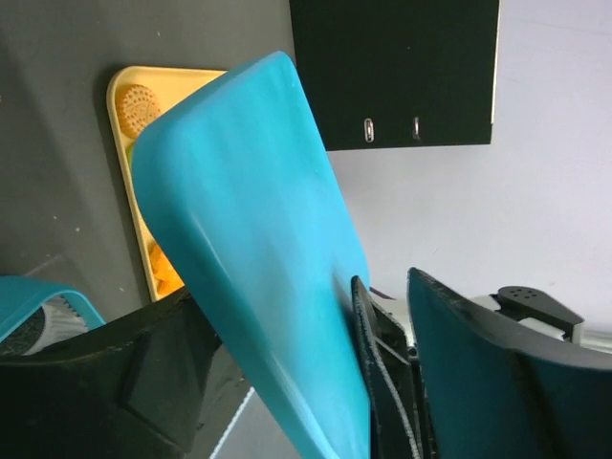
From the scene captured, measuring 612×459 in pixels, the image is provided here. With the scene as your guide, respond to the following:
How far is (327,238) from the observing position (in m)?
0.206

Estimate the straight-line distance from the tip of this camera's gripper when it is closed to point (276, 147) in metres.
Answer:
0.060

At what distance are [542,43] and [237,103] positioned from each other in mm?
644

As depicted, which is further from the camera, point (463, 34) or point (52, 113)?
point (463, 34)

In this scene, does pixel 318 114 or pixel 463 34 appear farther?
pixel 318 114

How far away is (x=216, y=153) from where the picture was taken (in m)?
0.112

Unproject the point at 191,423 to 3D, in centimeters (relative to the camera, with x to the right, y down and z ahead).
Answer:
(-3.6, 5.9, 11.2)

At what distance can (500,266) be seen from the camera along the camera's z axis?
769mm

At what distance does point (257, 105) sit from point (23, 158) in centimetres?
20.9

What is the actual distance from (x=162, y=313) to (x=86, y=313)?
0.664ft

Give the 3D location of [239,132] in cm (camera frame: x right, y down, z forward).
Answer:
(-2.5, -3.4, 13.2)

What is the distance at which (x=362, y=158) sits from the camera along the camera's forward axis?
0.765m

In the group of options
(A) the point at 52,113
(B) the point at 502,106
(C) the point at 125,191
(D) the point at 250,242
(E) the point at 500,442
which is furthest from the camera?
(B) the point at 502,106

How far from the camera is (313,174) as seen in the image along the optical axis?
0.211 m

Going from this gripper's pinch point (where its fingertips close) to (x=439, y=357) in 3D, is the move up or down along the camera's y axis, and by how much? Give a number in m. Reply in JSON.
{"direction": "down", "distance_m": 0.018}

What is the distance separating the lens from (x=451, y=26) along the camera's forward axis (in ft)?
1.817

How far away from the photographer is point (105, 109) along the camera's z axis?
1.039 feet

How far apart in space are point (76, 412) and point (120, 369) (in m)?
0.012

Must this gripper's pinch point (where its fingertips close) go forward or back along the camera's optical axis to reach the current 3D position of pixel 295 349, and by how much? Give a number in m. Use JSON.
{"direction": "back", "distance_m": 0.019}

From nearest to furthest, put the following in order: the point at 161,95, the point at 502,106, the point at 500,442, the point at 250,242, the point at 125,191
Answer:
the point at 500,442, the point at 250,242, the point at 125,191, the point at 161,95, the point at 502,106

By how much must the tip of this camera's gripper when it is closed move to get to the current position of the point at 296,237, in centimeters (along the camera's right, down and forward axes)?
(-0.7, -1.6, 1.2)

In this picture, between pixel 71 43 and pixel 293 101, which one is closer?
pixel 293 101

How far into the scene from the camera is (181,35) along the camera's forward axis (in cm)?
39.0

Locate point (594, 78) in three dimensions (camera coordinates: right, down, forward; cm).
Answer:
(44.8, -23.9, 58.3)

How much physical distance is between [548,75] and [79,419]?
0.740 meters

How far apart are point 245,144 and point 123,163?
24.0 cm

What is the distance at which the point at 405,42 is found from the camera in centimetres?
58.1
